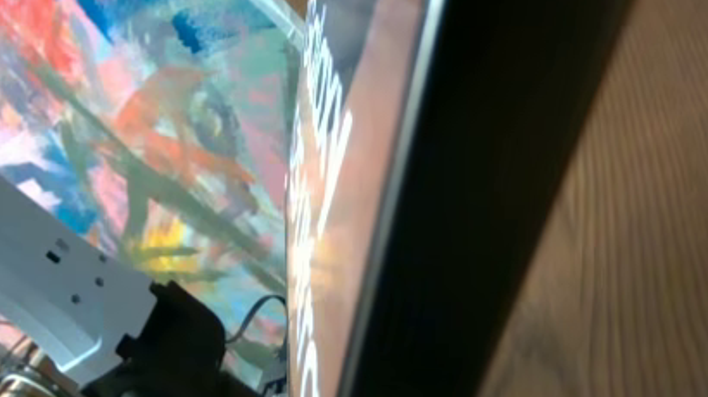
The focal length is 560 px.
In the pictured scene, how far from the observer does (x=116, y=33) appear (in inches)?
36.26

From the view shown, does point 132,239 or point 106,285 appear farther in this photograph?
point 132,239

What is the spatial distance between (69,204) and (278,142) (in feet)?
1.941

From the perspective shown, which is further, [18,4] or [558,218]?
[18,4]

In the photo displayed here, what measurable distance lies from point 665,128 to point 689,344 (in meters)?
0.173

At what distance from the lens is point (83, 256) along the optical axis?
32.3cm

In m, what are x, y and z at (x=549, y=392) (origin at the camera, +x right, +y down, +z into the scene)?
(0.108, 0.108, 0.312)

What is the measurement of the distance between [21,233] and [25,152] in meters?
1.023

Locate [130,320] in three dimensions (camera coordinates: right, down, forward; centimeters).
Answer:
(-13.6, 7.4, 32.9)

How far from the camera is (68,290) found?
307mm

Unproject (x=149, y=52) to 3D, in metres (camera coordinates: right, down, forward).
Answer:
(-0.345, -0.245, 0.932)

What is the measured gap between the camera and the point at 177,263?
1283 millimetres

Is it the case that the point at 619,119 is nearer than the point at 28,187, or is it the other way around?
the point at 619,119

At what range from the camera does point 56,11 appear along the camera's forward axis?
0.922 meters

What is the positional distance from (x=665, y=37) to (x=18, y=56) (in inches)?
40.37

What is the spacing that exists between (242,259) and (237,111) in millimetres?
382

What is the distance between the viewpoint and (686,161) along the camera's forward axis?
36.2 cm

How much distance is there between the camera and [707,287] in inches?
11.49

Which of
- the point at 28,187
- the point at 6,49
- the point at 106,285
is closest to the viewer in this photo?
the point at 106,285

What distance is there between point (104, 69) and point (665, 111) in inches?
35.02

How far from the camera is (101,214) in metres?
1.242

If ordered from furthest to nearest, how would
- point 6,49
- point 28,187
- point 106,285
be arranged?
point 28,187 → point 6,49 → point 106,285

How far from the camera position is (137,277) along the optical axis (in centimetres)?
34.6
